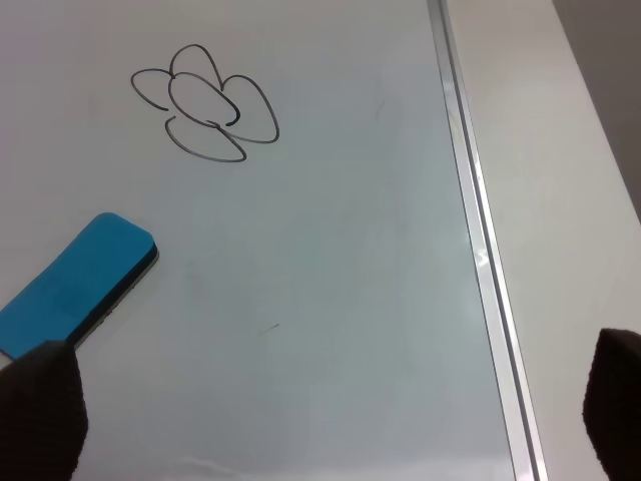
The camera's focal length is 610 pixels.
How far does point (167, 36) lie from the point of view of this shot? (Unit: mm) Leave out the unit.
608
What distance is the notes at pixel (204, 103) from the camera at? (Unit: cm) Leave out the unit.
54.9
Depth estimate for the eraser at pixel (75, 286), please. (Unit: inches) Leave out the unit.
16.0
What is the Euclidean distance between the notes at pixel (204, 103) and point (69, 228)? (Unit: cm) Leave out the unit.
16.9
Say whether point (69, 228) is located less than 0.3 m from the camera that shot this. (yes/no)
No.
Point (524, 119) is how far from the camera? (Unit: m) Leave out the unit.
0.548
